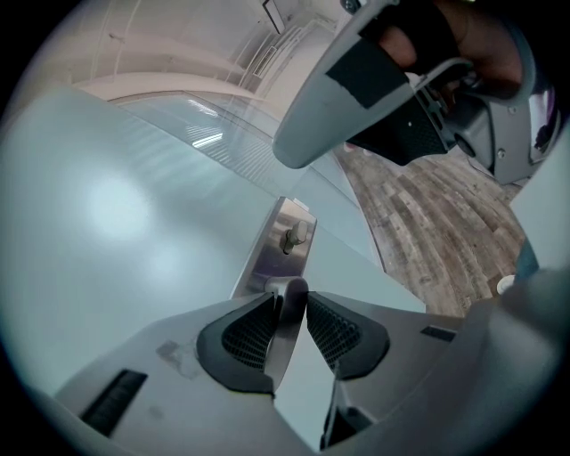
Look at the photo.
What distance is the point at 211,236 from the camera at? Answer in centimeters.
41 centimetres
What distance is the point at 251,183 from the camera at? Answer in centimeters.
70 centimetres
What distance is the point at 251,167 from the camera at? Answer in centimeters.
78 centimetres
